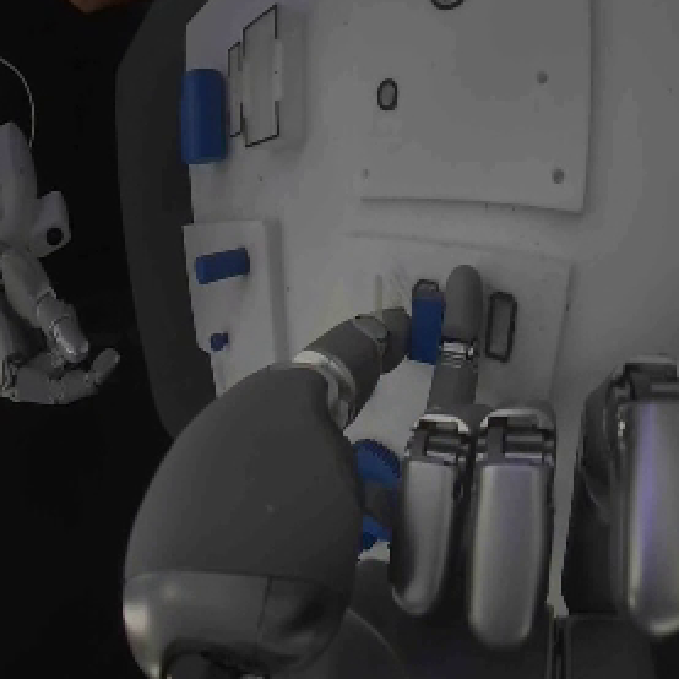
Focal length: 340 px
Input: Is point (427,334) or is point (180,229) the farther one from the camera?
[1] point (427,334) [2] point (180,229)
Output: 2
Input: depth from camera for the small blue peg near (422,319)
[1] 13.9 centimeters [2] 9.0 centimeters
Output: 1
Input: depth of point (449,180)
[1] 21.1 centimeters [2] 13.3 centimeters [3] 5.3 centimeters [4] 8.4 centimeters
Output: 2
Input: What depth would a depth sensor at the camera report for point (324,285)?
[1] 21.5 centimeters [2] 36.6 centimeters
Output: 1
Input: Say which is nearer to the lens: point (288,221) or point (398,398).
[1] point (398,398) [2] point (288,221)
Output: 1
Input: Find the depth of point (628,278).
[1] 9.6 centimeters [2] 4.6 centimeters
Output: 1
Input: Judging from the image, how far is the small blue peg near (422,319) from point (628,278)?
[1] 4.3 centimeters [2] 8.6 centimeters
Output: 2
